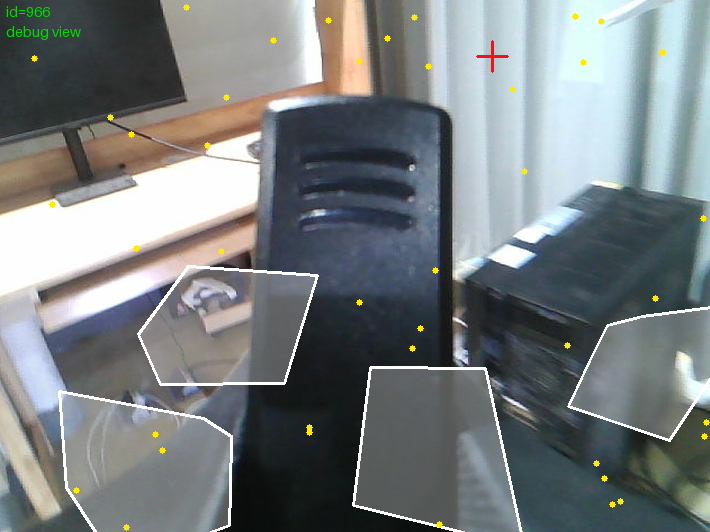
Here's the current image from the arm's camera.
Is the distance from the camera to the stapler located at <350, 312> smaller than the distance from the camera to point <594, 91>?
yes
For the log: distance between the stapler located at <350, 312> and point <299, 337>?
Straight line: 1 cm.
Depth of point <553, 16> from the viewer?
About 143 cm.
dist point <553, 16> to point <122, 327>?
Straight line: 176 cm.
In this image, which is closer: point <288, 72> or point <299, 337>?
That's point <299, 337>.
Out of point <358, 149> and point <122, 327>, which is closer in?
It looks like point <358, 149> is nearer.
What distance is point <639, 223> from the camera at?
115 cm.
